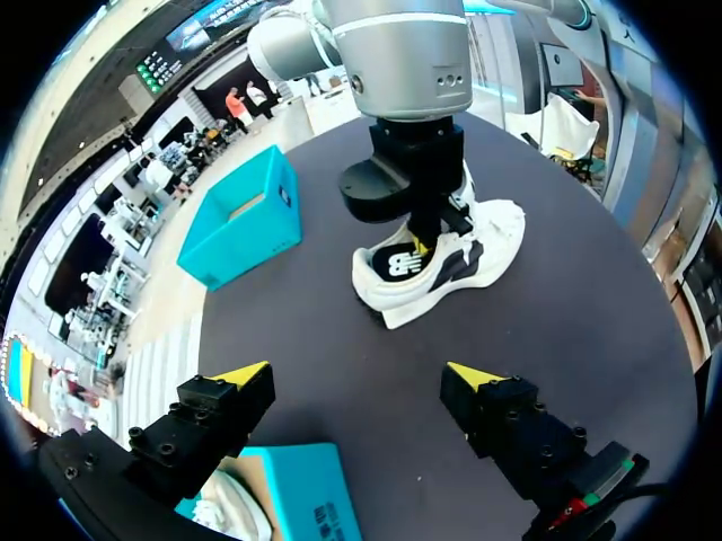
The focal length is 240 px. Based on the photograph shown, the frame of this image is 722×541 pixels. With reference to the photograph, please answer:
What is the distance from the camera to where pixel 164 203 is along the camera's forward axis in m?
5.200

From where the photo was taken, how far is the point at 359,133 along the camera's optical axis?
76.3cm

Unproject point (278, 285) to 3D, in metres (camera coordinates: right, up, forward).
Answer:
(-0.168, -0.020, 0.475)

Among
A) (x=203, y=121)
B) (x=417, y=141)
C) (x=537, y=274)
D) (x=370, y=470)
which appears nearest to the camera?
(x=417, y=141)

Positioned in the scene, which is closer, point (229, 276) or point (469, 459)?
point (469, 459)

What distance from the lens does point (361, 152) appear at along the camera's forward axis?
663 millimetres

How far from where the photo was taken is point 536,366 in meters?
0.230

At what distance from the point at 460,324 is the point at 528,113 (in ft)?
6.965

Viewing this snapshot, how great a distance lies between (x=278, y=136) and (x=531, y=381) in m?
5.177

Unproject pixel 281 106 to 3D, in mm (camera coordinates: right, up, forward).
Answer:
(-2343, 5125, 5608)

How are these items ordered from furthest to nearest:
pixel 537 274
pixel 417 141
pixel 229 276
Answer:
pixel 229 276 → pixel 537 274 → pixel 417 141

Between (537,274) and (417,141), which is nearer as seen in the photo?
(417,141)

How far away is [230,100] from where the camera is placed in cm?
458.4

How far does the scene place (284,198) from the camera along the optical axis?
1.718 feet

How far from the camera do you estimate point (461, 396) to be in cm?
8.6

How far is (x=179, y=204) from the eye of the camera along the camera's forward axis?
15.452 feet

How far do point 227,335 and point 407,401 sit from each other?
0.397 meters

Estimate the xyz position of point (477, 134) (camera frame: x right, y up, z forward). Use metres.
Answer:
(0.335, 0.399, 0.527)

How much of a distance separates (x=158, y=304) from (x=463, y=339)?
3647mm

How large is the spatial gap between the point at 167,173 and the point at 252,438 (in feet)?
26.478

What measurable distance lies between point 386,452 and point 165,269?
13.699 ft

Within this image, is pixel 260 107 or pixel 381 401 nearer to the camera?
pixel 381 401

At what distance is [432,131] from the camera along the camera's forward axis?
15.6 centimetres
